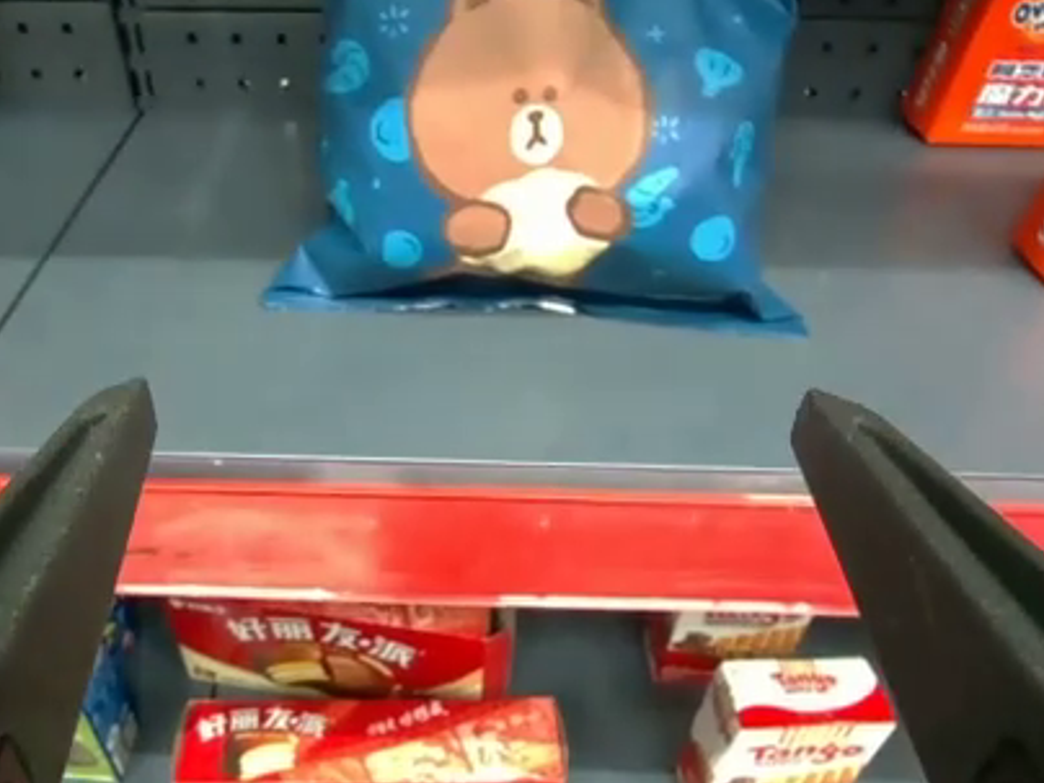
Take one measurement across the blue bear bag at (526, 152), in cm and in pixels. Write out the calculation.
True span: about 17.0 cm
Endpoints: (321, 152), (768, 152)
Apparent span = 768 - 321 = 447 px
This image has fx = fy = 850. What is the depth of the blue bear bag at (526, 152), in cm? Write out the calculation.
Depth = focal length * true span / apparent span = 850 * 17.0 / 447 = 32.3 cm
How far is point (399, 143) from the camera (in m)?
0.305
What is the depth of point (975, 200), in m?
0.412
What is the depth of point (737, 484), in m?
0.276
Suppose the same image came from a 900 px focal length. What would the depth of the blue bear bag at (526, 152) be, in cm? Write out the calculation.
Depth = focal length * true span / apparent span = 900 * 17.0 / 447 = 34.2 cm
